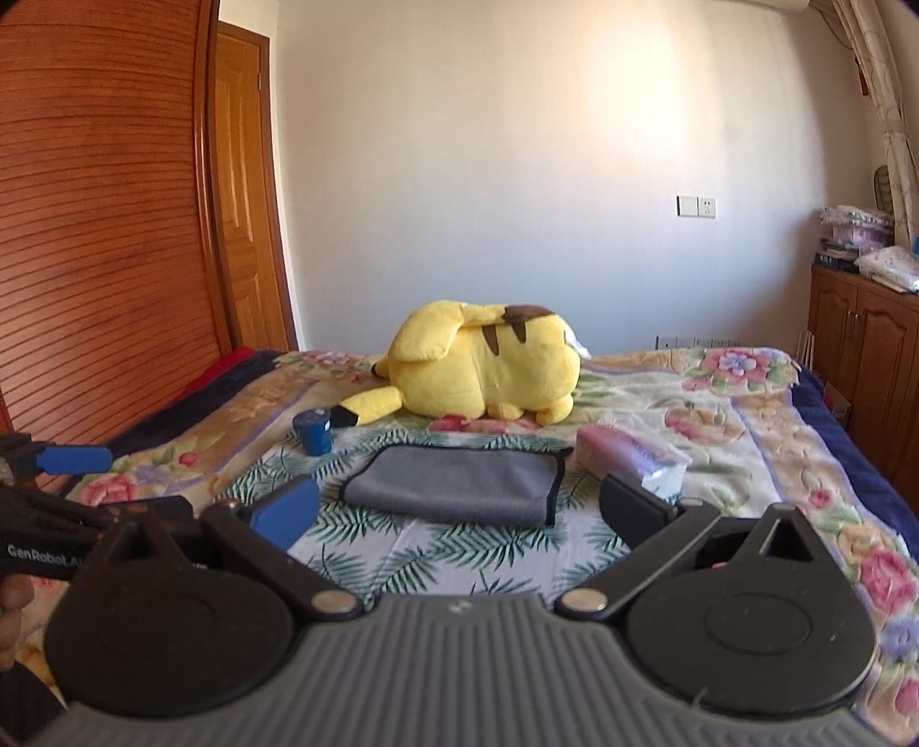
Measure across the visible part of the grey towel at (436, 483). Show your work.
True size ≈ 28.7 cm
Endpoints: (349, 479), (557, 490)
Size in the image = √((557 − 349)² + (490 − 479)²) = 208 px
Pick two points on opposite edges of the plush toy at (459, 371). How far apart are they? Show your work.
True size ≈ 21.7 cm
Endpoints: (459, 302), (460, 414)
Size in the image = √((460 − 459)² + (414 − 302)²) = 112 px
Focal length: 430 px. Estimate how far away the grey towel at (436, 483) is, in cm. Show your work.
Depth = focal length × true size ÷ size in the image = 430 × 28.7 ÷ 208 = 59.3 cm
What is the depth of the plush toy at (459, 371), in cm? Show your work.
Depth = focal length × true size ÷ size in the image = 430 × 21.7 ÷ 112 = 83.3 cm
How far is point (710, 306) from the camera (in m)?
1.55
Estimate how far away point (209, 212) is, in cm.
90.7
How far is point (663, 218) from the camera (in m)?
1.49
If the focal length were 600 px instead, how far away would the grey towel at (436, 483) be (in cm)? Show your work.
Depth = focal length × true size ÷ size in the image = 600 × 28.7 ÷ 208 = 82.8 cm
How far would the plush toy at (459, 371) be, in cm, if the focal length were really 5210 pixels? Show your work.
Depth = focal length × true size ÷ size in the image = 5210 × 21.7 ÷ 112 = 1009.4 cm
